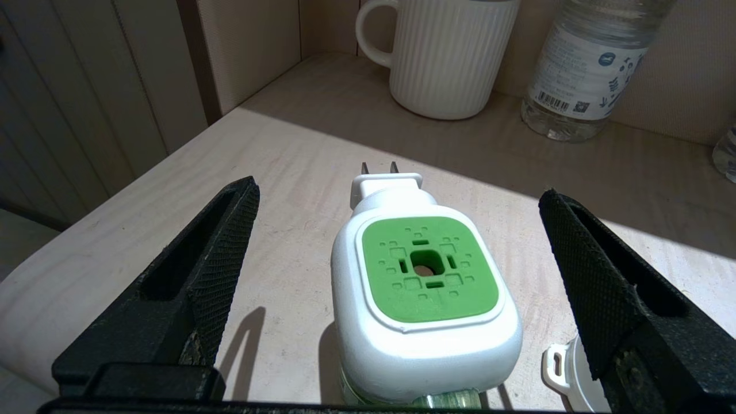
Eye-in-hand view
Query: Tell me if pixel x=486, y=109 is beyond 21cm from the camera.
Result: Yes
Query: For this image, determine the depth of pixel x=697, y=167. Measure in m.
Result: I'd estimate 0.297m.
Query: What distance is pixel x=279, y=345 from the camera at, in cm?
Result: The camera is 16.4cm from pixel x=279, y=345.
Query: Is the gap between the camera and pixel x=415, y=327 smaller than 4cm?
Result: No
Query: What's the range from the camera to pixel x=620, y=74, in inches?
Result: Roughly 10.4in.
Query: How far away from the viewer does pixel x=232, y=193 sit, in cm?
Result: About 10.1cm from the camera.
